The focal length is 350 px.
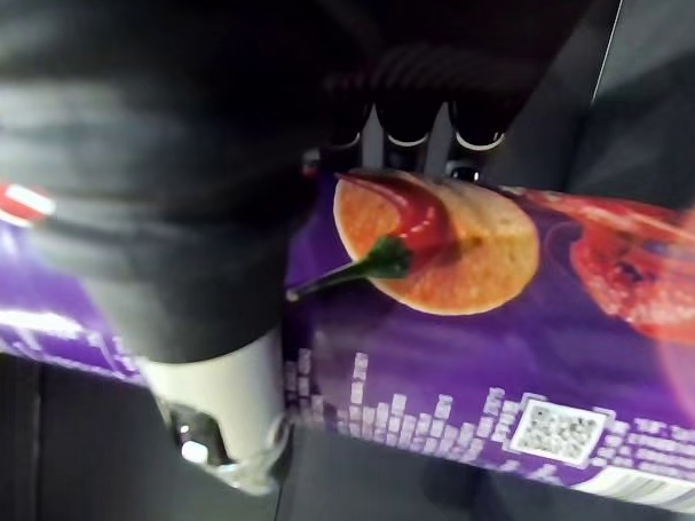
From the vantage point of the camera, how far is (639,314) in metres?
0.078

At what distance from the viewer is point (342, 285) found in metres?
0.082

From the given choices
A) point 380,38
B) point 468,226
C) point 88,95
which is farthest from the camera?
point 468,226

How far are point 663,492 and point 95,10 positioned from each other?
139 millimetres

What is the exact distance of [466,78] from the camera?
79mm

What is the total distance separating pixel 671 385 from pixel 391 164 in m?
0.106

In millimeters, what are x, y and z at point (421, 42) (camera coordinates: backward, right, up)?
(-68, 14, 42)

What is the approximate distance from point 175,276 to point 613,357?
89 millimetres

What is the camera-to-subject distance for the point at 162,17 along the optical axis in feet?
0.120

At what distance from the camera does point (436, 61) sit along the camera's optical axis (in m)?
0.074

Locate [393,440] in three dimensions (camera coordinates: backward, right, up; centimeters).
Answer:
(-8.8, 1.2, -4.7)

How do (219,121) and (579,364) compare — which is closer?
(219,121)

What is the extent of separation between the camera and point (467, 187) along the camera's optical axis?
0.096 meters

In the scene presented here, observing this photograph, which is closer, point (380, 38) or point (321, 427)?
point (380, 38)

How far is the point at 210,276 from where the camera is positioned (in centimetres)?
5.1

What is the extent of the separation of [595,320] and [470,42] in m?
0.065

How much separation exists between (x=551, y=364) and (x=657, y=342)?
2.3 cm

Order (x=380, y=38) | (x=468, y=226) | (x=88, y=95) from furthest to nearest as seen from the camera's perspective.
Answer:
(x=468, y=226)
(x=380, y=38)
(x=88, y=95)

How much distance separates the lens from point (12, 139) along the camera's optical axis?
0.044 metres

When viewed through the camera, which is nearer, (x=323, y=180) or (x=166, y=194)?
(x=166, y=194)

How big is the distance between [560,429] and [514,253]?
4.1 centimetres

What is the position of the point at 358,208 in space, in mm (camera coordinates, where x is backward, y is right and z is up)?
(-89, 3, 13)

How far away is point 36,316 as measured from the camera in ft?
0.297
